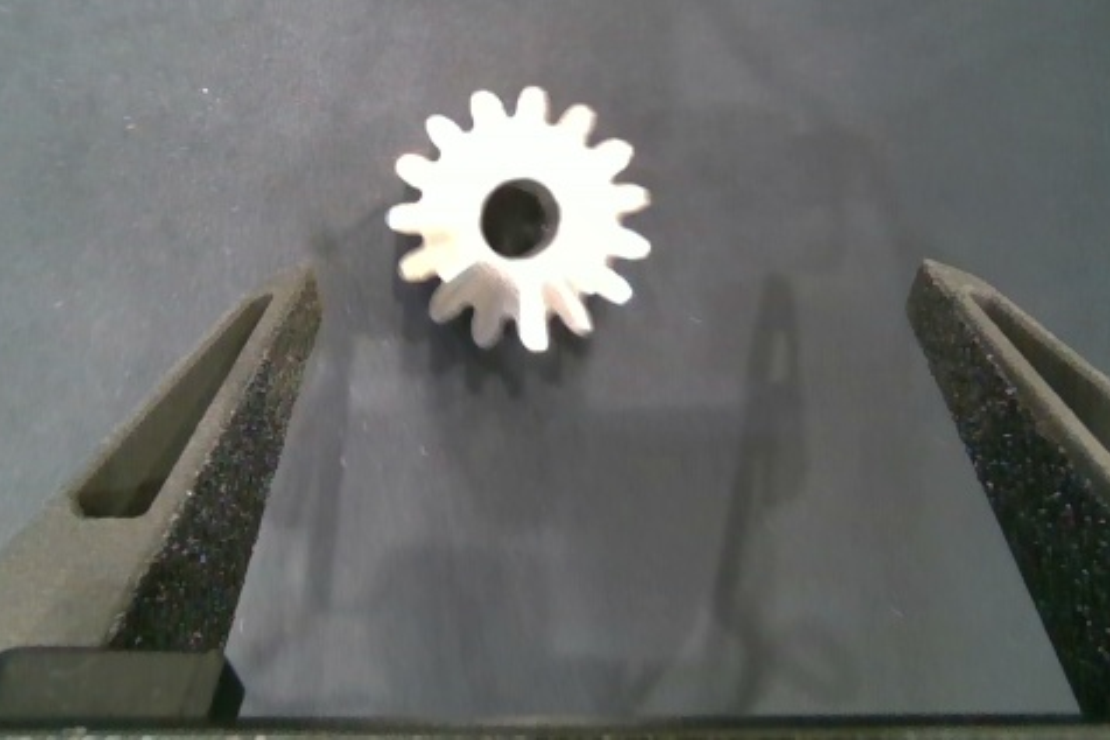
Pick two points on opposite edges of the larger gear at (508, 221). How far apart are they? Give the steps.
Actual span ≈ 4.4 cm
Opposite edges: (398, 262), (615, 182)
Apparent span = √((615 - 398)² + (262 - 182)²) = 231 px
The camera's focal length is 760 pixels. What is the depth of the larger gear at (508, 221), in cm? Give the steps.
Distance from the camera = focal length · actual span / apparent span = 760 · 4.4 / 231 = 14.5 cm
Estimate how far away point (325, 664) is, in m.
0.179
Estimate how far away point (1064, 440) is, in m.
0.086
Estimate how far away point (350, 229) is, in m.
0.168
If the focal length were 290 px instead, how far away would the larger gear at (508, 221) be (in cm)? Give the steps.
Distance from the camera = focal length · actual span / apparent span = 290 · 4.4 / 231 = 5.5 cm
